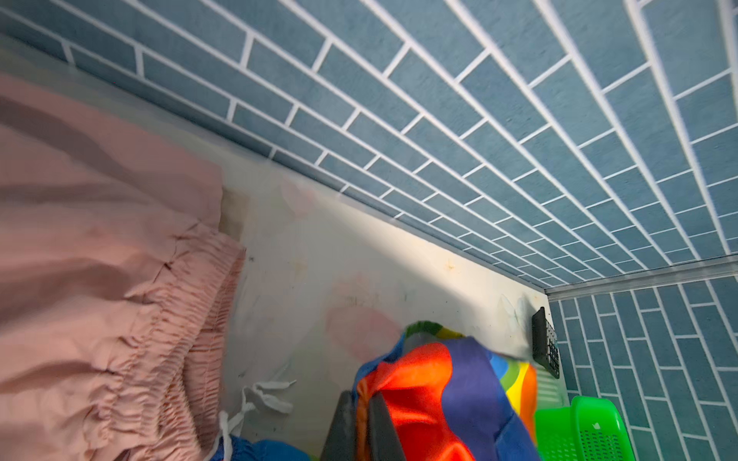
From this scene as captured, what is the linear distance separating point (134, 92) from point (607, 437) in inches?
40.57

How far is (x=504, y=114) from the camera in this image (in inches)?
11.73

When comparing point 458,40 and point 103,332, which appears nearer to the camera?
point 103,332

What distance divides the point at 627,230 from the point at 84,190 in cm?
76.7

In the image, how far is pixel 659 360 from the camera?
24.22 inches

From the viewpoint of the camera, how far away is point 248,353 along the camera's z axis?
0.284 m

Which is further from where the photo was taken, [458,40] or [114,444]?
[458,40]

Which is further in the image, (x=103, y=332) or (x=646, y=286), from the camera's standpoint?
(x=646, y=286)

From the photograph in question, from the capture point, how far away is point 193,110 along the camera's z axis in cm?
31.8

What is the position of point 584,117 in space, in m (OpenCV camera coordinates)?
(0.254, -0.139, 0.293)

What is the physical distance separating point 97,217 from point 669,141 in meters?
0.572

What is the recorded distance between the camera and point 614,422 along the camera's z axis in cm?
57.4

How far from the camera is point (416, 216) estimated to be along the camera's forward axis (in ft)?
1.647

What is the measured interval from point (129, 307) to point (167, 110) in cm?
26.5

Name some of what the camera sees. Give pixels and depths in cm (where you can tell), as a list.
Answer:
- black calculator (546,347): 61.8 cm
- green mesh basket (590,431)
- white cord (263,395)
- salmon pink shorts (99,239): 16.7 cm

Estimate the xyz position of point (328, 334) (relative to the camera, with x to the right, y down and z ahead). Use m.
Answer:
(-0.042, 0.107, 0.346)

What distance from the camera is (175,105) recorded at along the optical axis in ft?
1.024

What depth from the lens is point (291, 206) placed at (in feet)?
1.195
